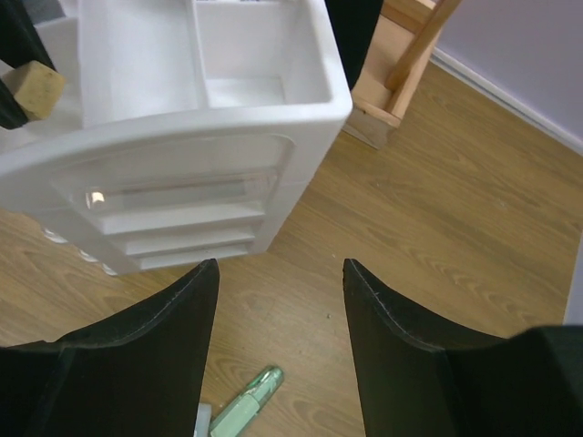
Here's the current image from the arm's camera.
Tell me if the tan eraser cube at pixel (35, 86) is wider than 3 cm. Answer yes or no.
No
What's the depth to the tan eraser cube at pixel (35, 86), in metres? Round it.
0.14
